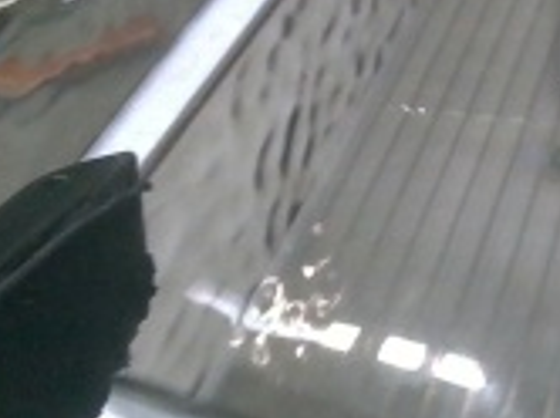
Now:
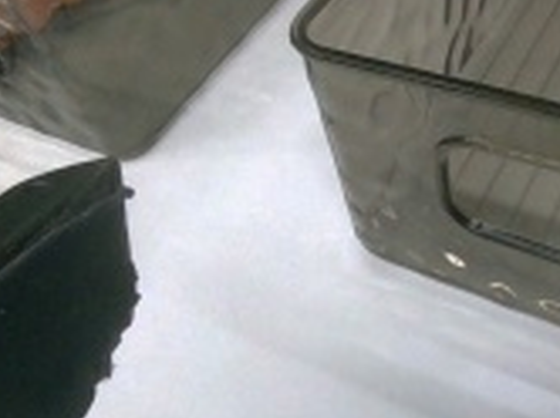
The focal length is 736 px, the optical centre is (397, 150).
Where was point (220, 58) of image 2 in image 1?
hidden
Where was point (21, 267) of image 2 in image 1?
on the gripper
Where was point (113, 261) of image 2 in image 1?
on the gripper
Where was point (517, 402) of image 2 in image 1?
out of view
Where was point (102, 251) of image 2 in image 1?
on the gripper
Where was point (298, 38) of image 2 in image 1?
hidden
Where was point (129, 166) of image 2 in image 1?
out of view
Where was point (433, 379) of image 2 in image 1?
out of view
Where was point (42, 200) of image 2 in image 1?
on the gripper
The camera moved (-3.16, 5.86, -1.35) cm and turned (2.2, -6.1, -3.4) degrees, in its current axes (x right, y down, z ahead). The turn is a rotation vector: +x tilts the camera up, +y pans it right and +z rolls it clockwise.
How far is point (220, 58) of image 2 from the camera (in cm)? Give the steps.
In image 1: hidden, so can't triangulate
Estimated depth ≈ 27.1 cm
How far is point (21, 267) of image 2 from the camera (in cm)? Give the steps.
In image 1: it moves with the camera, so can't triangulate
Estimated depth ≈ 6.4 cm
